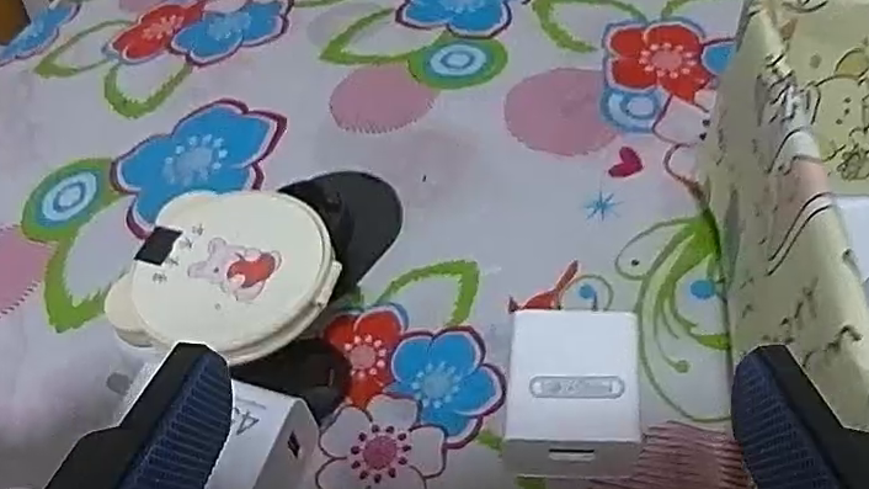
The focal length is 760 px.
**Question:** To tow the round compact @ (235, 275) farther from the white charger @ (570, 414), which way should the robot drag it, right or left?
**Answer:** left

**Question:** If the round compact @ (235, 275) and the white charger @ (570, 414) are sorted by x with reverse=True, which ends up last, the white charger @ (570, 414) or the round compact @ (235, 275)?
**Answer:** the round compact

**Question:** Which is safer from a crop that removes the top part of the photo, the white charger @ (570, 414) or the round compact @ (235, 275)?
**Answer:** the white charger

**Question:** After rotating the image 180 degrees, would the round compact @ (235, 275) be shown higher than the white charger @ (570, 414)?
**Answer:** no

